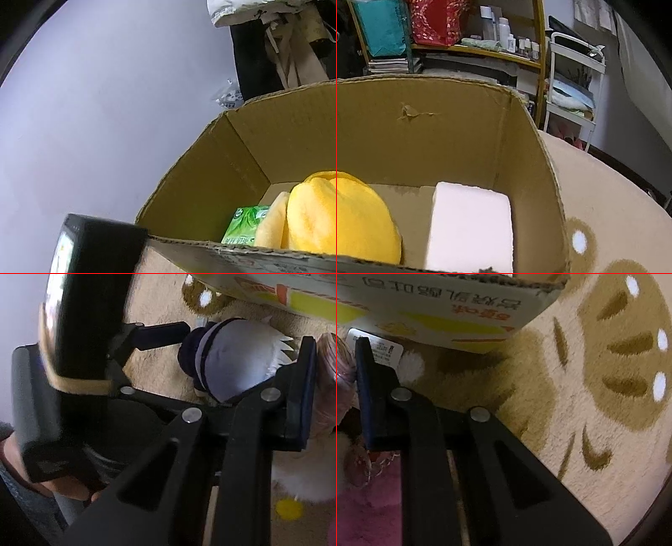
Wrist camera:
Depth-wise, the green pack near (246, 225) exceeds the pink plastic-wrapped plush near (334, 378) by 9.8 cm.
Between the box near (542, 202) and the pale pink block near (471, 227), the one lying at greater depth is the pale pink block.
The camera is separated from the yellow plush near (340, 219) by 13.4 cm.
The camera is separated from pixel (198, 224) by 20.1 cm.
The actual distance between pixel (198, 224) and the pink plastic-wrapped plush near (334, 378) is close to 17.5 cm.
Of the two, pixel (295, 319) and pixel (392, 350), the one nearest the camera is pixel (392, 350).
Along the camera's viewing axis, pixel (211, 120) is 94.0 cm out.
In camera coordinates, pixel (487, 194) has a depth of 13.6 cm.
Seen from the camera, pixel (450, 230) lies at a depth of 13.3 cm.
